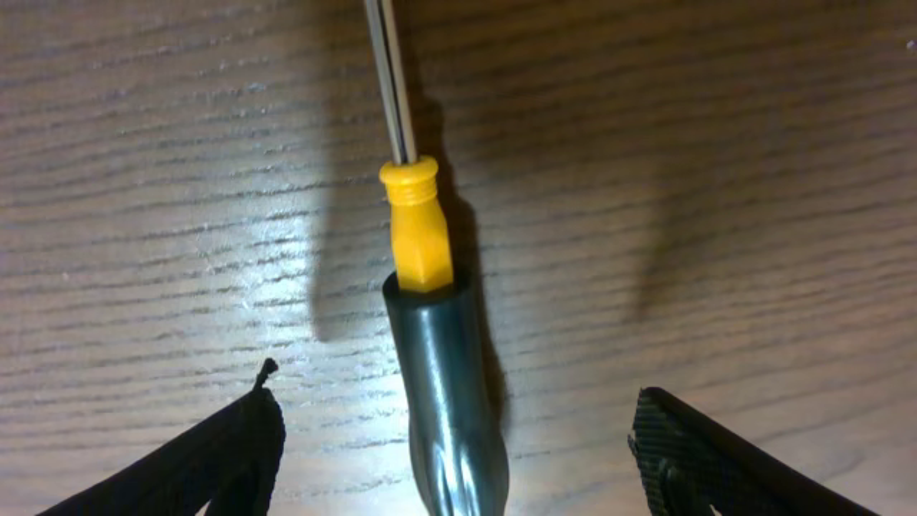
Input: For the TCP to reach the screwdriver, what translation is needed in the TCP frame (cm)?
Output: 0.2 to the right, 1.5 down and 0.3 forward
